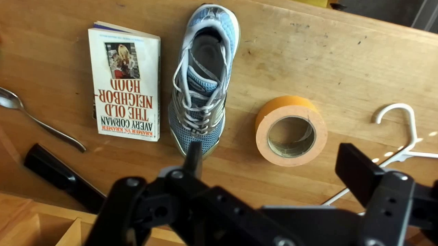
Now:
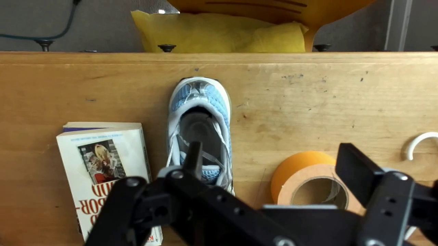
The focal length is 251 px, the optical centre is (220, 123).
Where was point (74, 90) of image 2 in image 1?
out of view
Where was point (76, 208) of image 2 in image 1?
[95, 95]
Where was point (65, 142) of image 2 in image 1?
[95, 36]
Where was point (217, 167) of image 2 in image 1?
[215, 83]
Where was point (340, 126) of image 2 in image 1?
[328, 81]
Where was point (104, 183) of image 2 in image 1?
[121, 80]
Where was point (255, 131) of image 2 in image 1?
[255, 68]
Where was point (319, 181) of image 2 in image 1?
[296, 121]
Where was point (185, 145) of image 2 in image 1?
[194, 62]
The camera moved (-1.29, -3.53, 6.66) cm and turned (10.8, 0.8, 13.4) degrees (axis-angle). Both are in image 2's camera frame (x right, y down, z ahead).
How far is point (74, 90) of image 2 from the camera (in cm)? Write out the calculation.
In image 1: out of view, so can't triangulate
Depth by eye ≈ 35.0 cm
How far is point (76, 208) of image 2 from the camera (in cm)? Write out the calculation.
In image 1: (95, 95)
Lens distortion: small
With the camera's turn undone = (95, 95) rotated by (-10.8, -0.8, -13.4) degrees = (92, 173)
Parallax in y = 173 − 208 = -35 px
Pixels from centre = 173 − 123 = 50 px
Depth = (focal length × move down − pixels from centre × move ahead) / parallax = (251 × (-3.53) − 50 × 6.66) / (-35) = (-886.03 − 333) / (-35) = -1219.03 / (-35) = 34.8 cm
